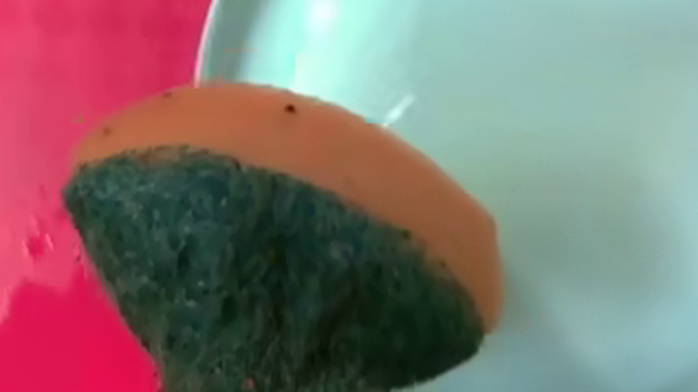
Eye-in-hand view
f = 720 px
The range from the camera to the sponge at (x=278, y=276) is 8.0 centimetres.
In camera coordinates, the surface at (x=31, y=201) has a depth of 20.4 centimetres.
The range from the camera to the surface at (x=373, y=238) is 8.4 centimetres.
The estimated depth of the surface at (x=397, y=205) from the camera is 9.0 centimetres.
The surface at (x=602, y=142) lies at roughly 18.6 centimetres from the camera.
The surface at (x=161, y=249) appears at a camera distance of 7.8 centimetres.
Measured from the camera, the closer of the surface at (x=166, y=62) and the surface at (x=379, y=80) is the surface at (x=379, y=80).
The segment joining the surface at (x=397, y=205) and the sponge at (x=278, y=276) has a length of 1.8 centimetres.
